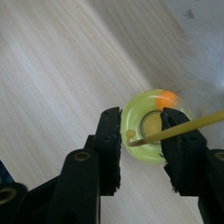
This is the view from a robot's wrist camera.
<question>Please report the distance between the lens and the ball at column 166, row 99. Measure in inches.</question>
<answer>8.9 in</answer>
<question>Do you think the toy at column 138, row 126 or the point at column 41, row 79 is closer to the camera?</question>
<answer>the toy at column 138, row 126</answer>
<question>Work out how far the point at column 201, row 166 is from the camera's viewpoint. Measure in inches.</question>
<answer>3.0 in</answer>
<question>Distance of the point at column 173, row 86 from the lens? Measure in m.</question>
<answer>0.272 m</answer>
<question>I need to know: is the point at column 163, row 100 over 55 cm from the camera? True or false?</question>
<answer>false</answer>
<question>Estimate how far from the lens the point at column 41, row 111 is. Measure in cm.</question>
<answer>29.6 cm</answer>
